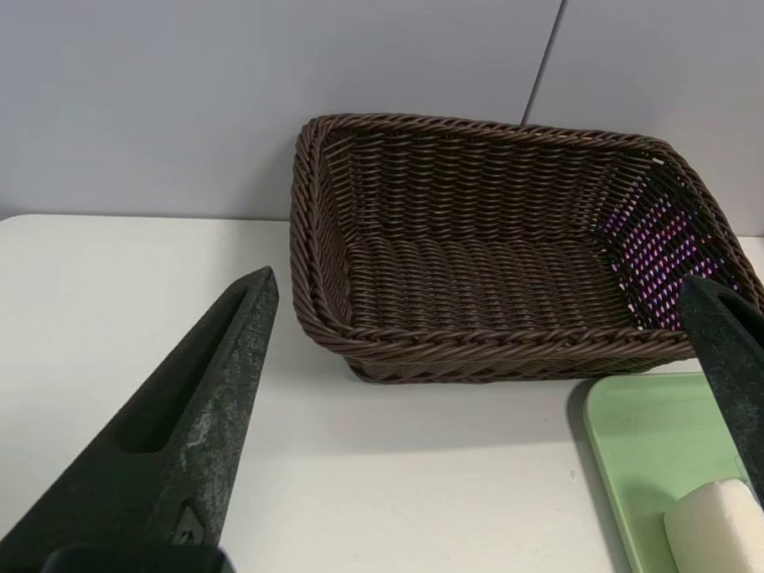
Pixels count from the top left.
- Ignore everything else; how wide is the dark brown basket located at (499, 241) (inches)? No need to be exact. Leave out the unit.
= 7
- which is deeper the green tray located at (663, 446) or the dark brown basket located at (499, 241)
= dark brown basket
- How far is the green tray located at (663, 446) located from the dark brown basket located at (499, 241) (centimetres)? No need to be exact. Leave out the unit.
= 21
